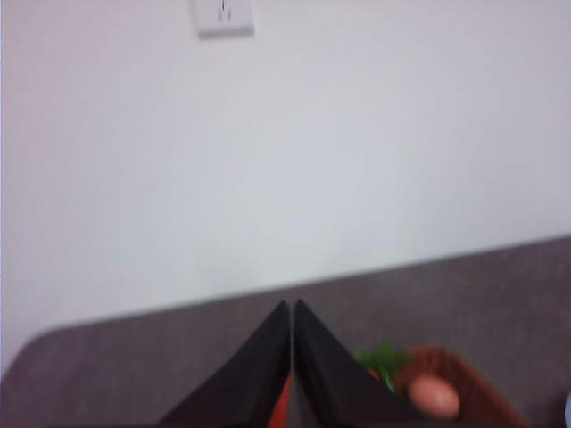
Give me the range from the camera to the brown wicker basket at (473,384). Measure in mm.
about 459 millimeters

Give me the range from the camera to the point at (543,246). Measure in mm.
about 880 millimeters

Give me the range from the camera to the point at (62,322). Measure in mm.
about 726 millimeters

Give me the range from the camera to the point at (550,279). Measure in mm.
about 755 millimeters

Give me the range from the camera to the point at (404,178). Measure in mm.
about 793 millimeters

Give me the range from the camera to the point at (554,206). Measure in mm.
about 895 millimeters

